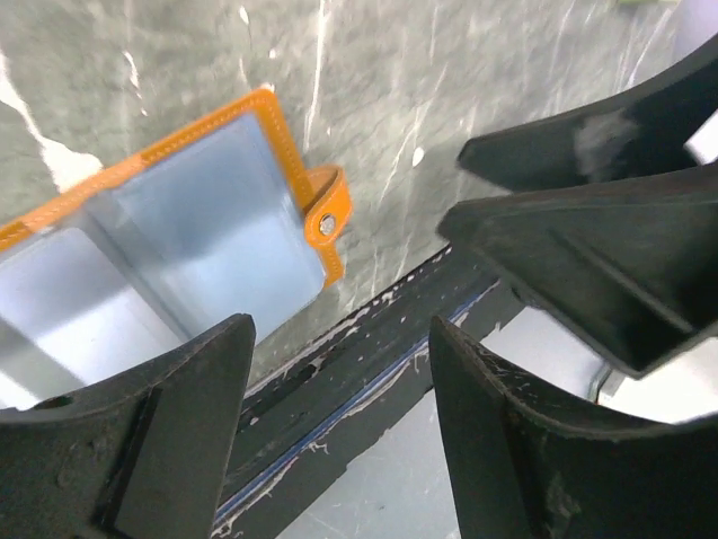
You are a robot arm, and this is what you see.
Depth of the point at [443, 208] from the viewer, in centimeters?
About 29.4 centimeters from the camera.

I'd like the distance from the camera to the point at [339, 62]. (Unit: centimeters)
20.5 centimeters from the camera.

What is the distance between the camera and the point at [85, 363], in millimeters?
Roughly 163 millimeters.

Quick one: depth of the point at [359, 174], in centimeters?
About 23.6 centimeters from the camera.

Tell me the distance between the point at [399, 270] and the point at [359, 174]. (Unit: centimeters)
Roughly 7.6 centimeters in a straight line.

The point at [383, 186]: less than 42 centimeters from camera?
Yes.

